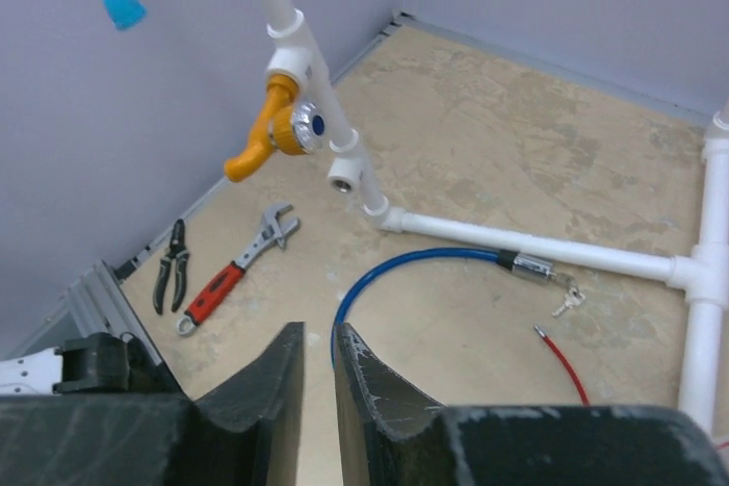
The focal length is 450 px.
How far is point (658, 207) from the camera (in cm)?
52.0
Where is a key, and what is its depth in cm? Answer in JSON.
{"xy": [573, 297], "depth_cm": 50.4}
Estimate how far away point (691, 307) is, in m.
0.445
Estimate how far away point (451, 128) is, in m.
0.682
